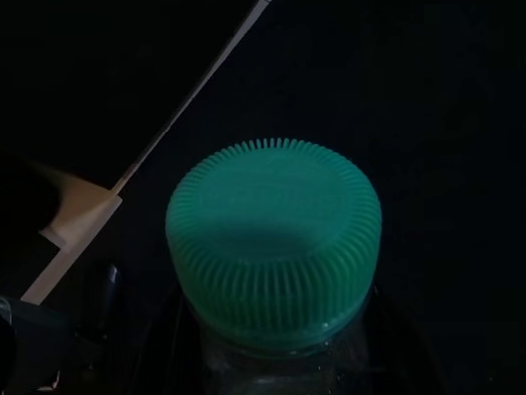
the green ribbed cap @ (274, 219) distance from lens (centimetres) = 6.6
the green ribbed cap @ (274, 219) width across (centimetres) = 3.6
